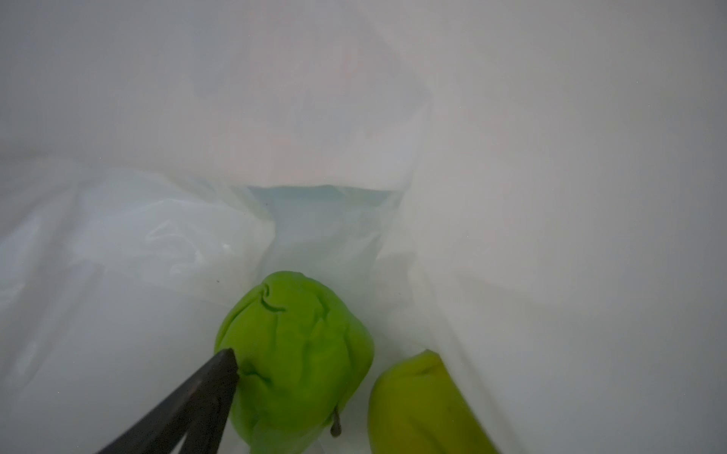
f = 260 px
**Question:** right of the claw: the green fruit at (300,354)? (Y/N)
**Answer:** N

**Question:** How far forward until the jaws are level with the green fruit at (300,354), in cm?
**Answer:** 0.5 centimeters

